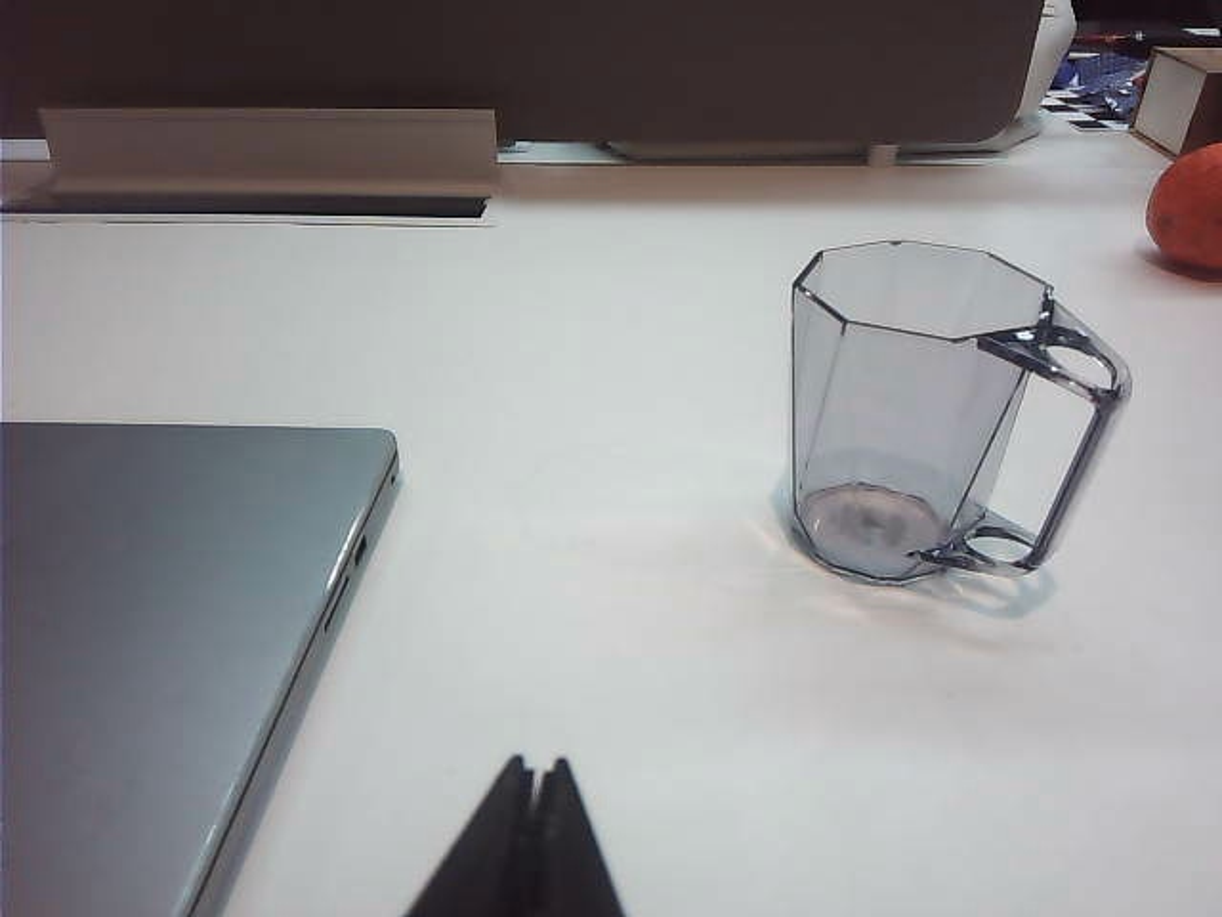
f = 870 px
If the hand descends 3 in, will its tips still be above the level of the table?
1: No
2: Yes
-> 2
